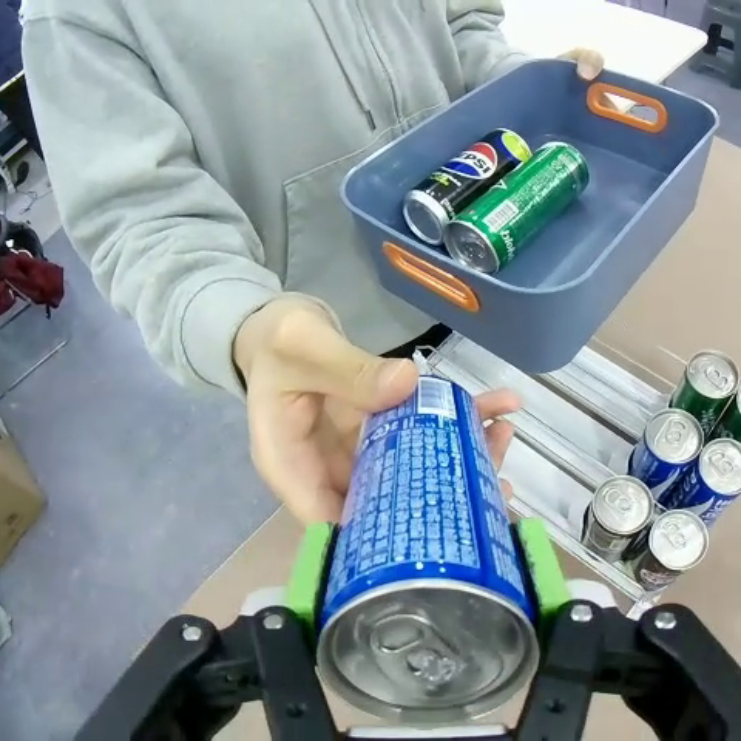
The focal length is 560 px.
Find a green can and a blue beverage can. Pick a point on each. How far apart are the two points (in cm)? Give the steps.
Green can: at (485, 235), depth ≈ 37.4 cm
Blue beverage can: at (670, 443), depth ≈ 43.7 cm
Difference in the image plane ≈ 22.6 cm
Depth difference = 43.7 - 37.4 = 6.3 cm
Total distance = √(difference in the image plane² + depth difference²) = √(22.6² + 6.3²) = 23.5 cm
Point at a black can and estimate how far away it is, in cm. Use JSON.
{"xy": [468, 176], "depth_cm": 41.0}
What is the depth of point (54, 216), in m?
2.602
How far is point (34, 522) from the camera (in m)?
1.621
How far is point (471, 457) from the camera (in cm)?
15.2
